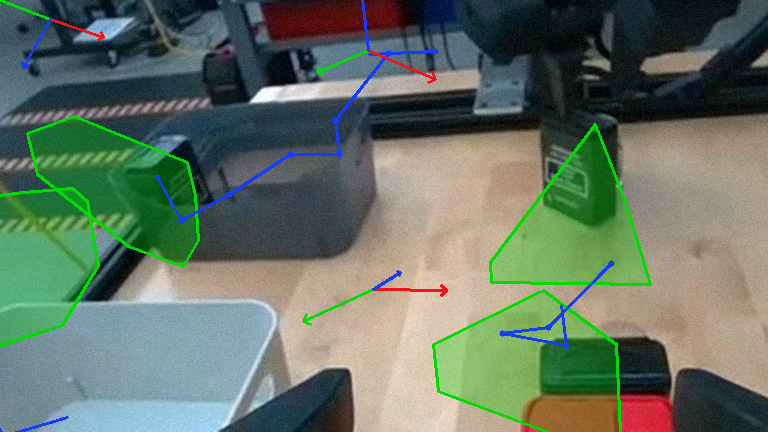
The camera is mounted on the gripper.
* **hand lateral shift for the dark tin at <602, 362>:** right by 5.6 centimeters
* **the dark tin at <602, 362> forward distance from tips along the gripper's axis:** 16.8 centimeters
